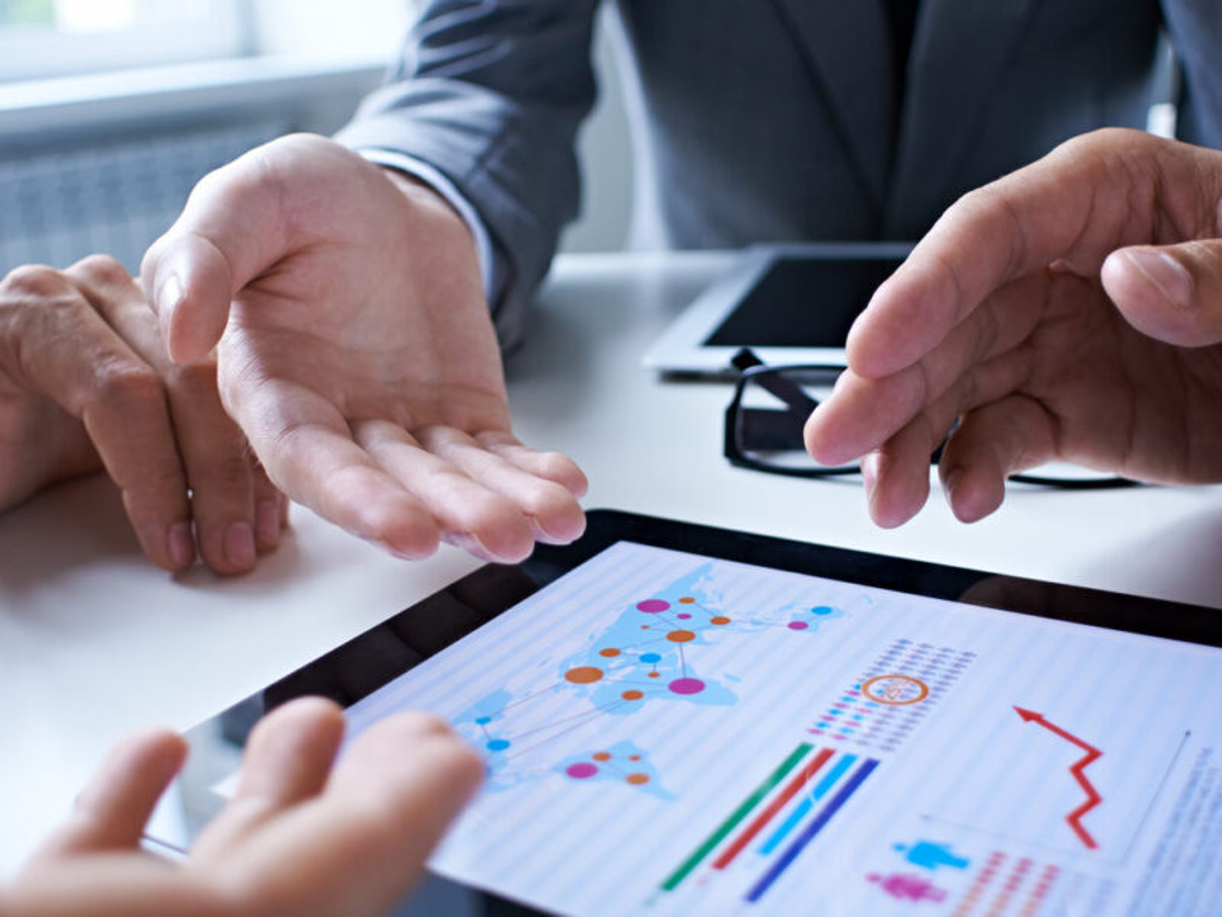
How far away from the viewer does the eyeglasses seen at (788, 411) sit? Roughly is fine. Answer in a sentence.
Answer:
I'd estimate 64 centimeters.
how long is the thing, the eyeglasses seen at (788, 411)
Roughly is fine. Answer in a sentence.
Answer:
It measures roughly 15 centimeters.
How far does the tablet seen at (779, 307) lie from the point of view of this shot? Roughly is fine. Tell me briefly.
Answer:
Close to 77 centimeters.
